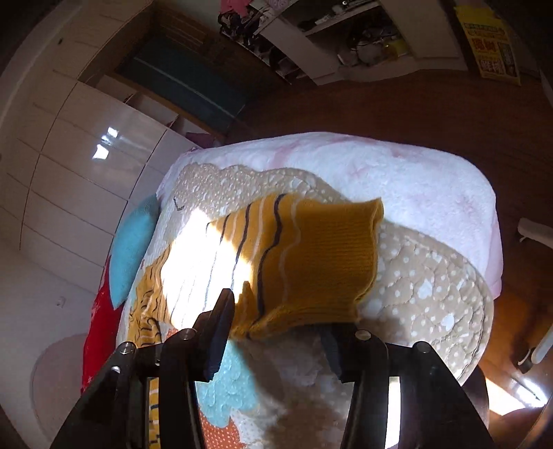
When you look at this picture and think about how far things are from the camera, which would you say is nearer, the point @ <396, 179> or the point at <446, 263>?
The point at <446, 263>
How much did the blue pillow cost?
Can't tell from the photo
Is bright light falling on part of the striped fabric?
Yes, it is
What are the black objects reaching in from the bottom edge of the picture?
Gripper fingers
